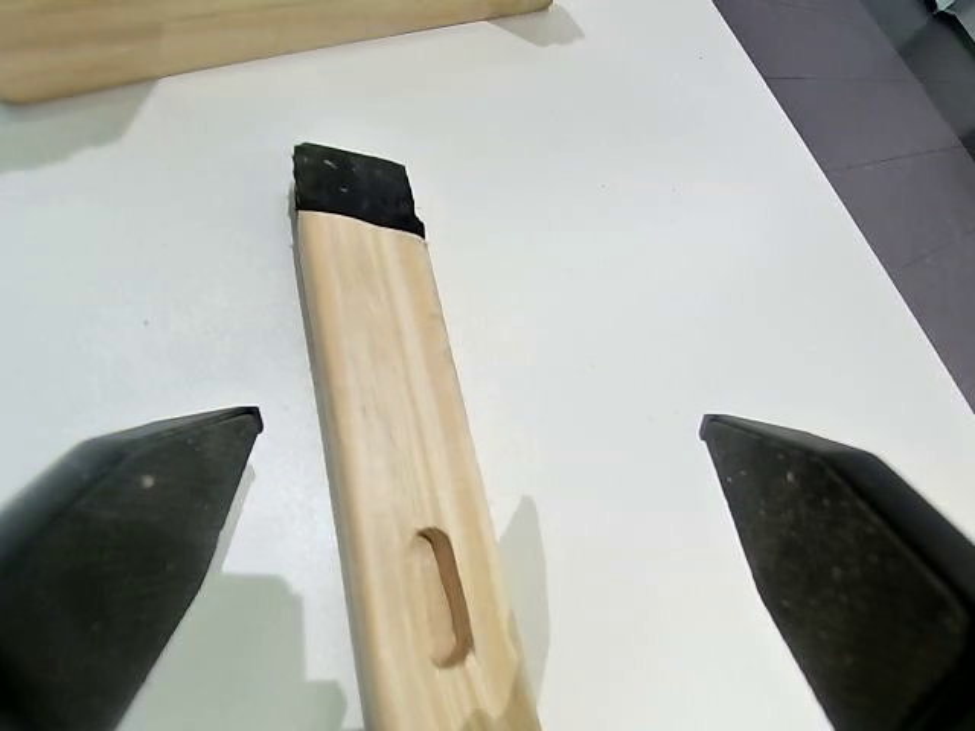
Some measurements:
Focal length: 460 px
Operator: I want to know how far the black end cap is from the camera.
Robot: The distance from the camera to the black end cap is 5.8 inches.
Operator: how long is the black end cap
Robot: A ruler laid along the black end cap would read about 1.5 inches.
